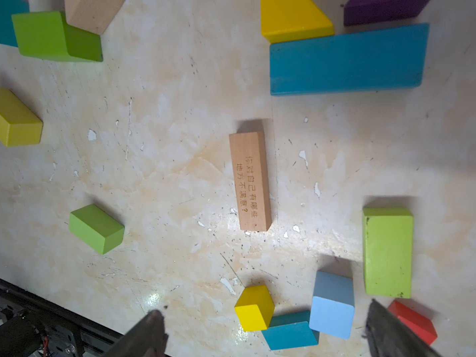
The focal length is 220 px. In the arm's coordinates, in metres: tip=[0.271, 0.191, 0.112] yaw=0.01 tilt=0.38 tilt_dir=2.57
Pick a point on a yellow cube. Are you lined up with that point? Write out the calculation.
Yellow cube: at (255, 304)
Spot straight below the gripper: (308, 228)
Offset right in the image ≈ -0.039 m
Offset up in the image ≈ -0.064 m
Image right, in the arm's axes = (cos(yaw), sin(yaw)) = (cos(0.01), sin(0.01)) = (1.000, 0.010)
Image up, in the arm's axes = (-sin(yaw), cos(yaw)) = (-0.010, 1.000)
Move = offset right × image right + offset up × image up = -0.039 × (1.000, 0.010) + (-0.064) × (-0.010, 1.000) = (-0.038, -0.064) m
New position = tip + move = (0.271, 0.191) + (-0.038, -0.064) = (0.233, 0.127) m
Distance to move = √((-0.038)² + (-0.064)²) = 0.074 m
Lined up (within 0.02 m)? 0.074 ≥ 0.02, so no
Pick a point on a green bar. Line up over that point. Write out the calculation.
Green bar: at (388, 224)
Spot straight below the gripper: (308, 228)
Offset right in the image ≈ 0.057 m
Offset up in the image ≈ 0.016 m
Image right, in the arm's axes = (cos(yaw), sin(yaw)) = (cos(0.01), sin(0.01)) = (1.000, 0.010)
Image up, in the arm's axes = (-sin(yaw), cos(yaw)) = (-0.010, 1.000)
Move = offset right × image right + offset up × image up = 0.057 × (1.000, 0.010) + 0.016 × (-0.010, 1.000) = (0.057, 0.017) m
New position = tip + move = (0.271, 0.191) + (0.057, 0.017) = (0.328, 0.208) m
Distance to move = √(0.057² + 0.017²) = 0.059 m
Lined up before the move (within 0.02 m)? 0.059 ≥ 0.02, so no
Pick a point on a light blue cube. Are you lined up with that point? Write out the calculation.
Light blue cube: at (332, 300)
Spot straight below the gripper: (308, 228)
Offset right in the image ≈ 0.025 m
Offset up in the image ≈ -0.039 m
Image right, in the arm's axes = (cos(yaw), sin(yaw)) = (cos(0.01), sin(0.01)) = (1.000, 0.010)
Image up, in the arm's axes = (-sin(yaw), cos(yaw)) = (-0.010, 1.000)
Move = offset right × image right + offset up × image up = 0.025 × (1.000, 0.010) + (-0.039) × (-0.010, 1.000) = (0.025, -0.039) m
New position = tip + move = (0.271, 0.191) + (0.025, -0.039) = (0.296, 0.152) m
Distance to move = √(0.025² + (-0.039)²) = 0.046 m
Lined up (within 0.02 m)? 0.046 ≥ 0.02, so no
